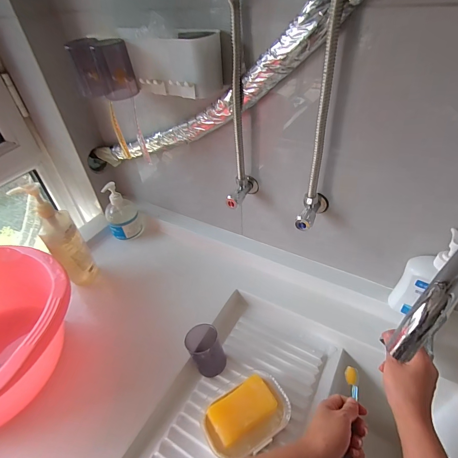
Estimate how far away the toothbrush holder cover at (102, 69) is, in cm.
51.2
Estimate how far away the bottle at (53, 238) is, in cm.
64.8
